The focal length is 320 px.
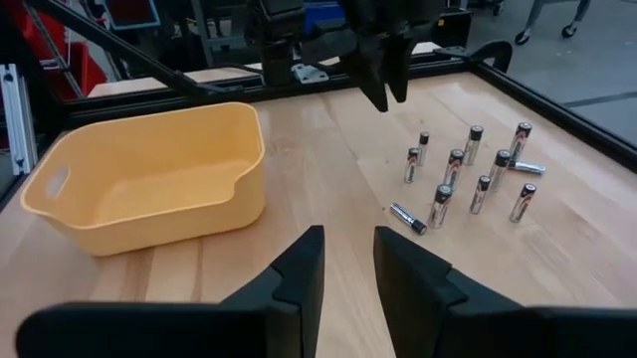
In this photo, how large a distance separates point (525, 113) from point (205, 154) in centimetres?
46.5

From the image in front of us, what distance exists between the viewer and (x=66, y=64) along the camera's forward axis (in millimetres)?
1256

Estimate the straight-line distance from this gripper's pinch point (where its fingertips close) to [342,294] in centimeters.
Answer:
17.9

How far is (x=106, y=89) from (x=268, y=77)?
13.26 inches

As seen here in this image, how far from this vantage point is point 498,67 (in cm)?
62.3

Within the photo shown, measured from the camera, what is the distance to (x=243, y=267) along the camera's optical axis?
29.5cm

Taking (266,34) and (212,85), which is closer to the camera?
(266,34)

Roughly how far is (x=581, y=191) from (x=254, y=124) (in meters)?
0.372

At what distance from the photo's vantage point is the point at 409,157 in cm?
35.7

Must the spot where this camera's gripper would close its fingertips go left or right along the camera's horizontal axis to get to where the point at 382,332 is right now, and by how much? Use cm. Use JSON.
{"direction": "right", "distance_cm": 3.7}

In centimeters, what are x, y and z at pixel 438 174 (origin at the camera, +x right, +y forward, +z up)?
(14.0, 38.5, 0.6)

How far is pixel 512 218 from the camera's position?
0.322 m

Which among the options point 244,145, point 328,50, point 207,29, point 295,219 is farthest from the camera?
point 207,29

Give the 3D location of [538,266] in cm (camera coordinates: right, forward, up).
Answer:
(19.2, 28.2, -7.6)

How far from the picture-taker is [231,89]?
53.7 centimetres

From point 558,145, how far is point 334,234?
327 mm

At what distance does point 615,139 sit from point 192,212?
492mm

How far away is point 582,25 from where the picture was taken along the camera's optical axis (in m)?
3.337

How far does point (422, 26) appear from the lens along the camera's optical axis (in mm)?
352

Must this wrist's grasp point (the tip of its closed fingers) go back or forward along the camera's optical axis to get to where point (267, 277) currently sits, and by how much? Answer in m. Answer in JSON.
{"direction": "back", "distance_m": 0.041}

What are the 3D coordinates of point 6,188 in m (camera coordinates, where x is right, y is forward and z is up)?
(-0.393, 0.401, -0.011)

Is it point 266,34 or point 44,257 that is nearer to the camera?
point 44,257

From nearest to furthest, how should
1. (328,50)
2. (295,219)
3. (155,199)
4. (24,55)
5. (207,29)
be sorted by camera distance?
(328,50) → (295,219) → (155,199) → (24,55) → (207,29)

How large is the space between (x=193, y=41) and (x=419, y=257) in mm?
2801

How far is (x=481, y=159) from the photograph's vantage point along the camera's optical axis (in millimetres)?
403

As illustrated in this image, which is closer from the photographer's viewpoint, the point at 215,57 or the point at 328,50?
the point at 328,50

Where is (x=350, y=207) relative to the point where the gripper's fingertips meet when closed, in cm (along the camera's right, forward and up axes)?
(2.2, 23.9, -1.1)
